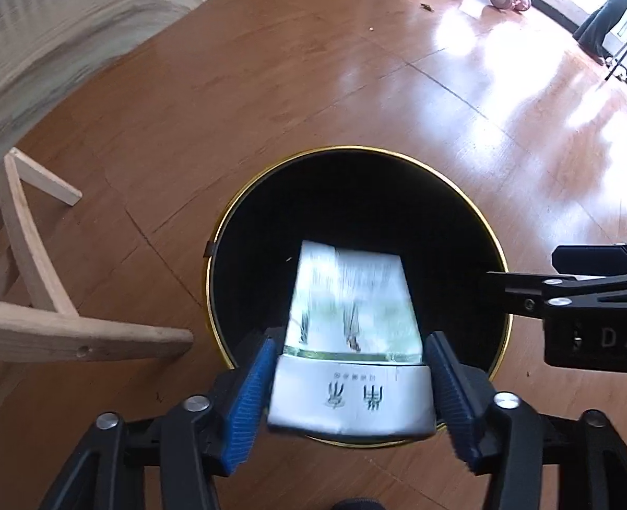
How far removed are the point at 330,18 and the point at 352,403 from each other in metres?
1.146

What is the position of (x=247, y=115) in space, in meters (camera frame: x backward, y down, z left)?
(-0.636, -0.297, 0.146)

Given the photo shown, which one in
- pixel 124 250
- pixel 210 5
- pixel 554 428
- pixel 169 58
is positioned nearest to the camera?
pixel 554 428

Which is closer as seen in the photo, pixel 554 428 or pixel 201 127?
pixel 554 428

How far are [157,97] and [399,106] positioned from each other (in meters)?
0.583

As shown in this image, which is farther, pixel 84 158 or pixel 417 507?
pixel 84 158

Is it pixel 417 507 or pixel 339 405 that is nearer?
pixel 339 405

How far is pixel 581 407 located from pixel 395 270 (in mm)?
639

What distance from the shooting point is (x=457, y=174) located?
0.623 m

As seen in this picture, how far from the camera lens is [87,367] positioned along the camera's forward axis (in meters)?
0.406

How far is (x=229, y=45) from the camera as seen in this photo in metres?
0.754

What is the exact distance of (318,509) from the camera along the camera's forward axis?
0.357m

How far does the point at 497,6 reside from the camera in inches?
48.85

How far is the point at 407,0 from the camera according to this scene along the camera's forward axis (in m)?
1.043

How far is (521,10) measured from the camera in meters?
1.317

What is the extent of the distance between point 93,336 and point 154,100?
2.029ft

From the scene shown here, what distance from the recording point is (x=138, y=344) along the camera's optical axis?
1.037 ft

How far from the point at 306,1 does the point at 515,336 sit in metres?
1.236

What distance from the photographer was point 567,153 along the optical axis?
0.733 meters

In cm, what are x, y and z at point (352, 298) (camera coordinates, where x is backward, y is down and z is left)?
(-13.6, 1.9, -1.6)

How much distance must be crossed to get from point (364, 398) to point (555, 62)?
1834 millimetres

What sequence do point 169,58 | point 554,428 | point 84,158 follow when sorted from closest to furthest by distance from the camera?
point 554,428 → point 84,158 → point 169,58

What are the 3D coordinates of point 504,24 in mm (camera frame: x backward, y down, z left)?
(-1146, -1233, -954)
